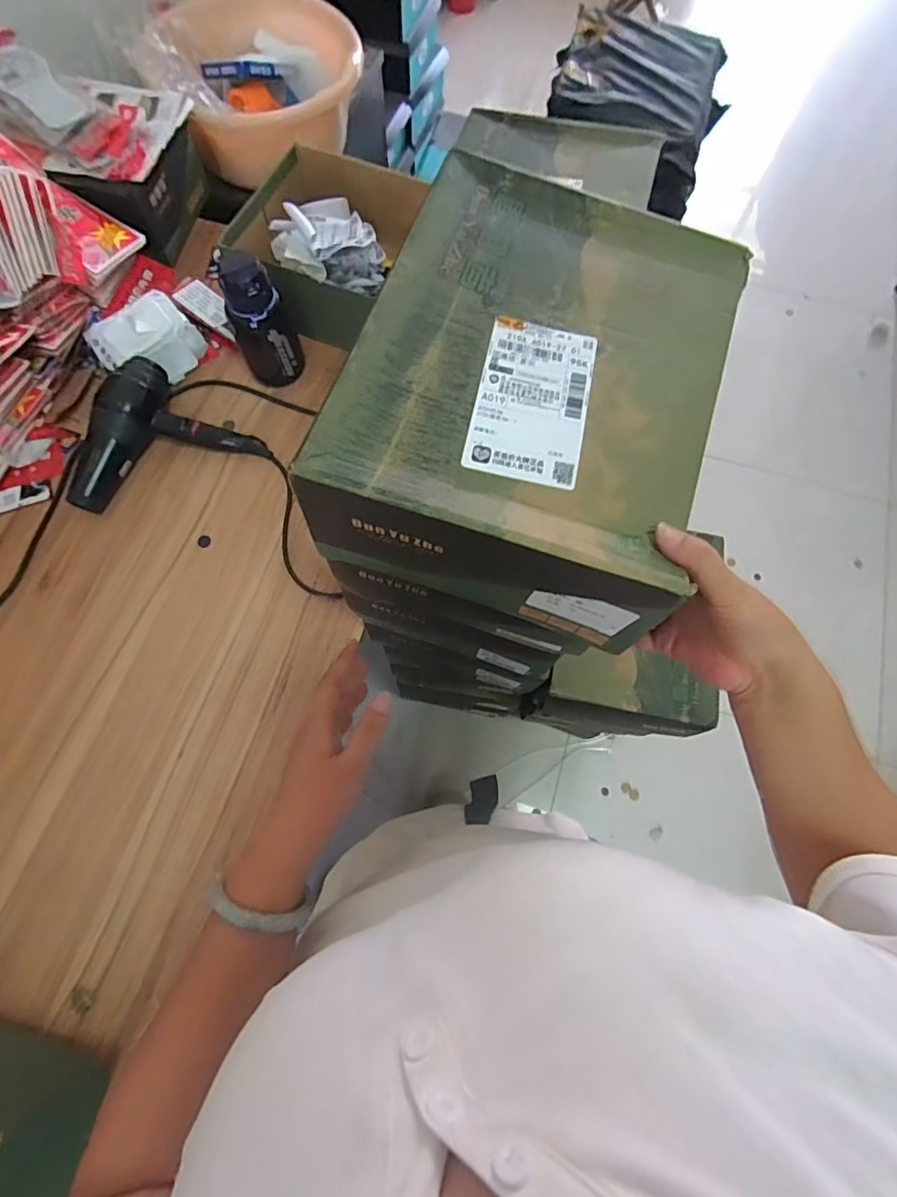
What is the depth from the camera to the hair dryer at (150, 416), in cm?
77.6
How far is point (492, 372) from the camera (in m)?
0.351
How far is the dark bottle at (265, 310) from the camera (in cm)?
79.1
